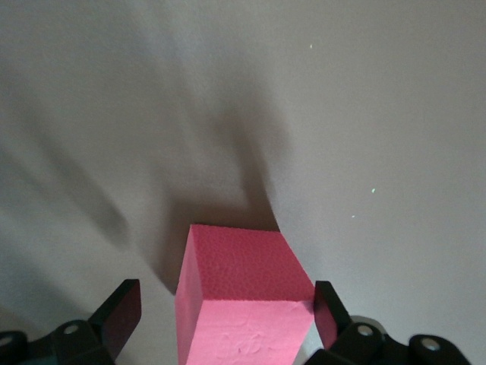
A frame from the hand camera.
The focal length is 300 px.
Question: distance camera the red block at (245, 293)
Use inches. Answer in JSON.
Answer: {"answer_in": 5.3}

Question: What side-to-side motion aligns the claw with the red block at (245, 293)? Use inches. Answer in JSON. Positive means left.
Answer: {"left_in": -0.4}

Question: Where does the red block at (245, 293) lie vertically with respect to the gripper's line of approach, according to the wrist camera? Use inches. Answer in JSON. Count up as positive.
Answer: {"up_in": 0.6}

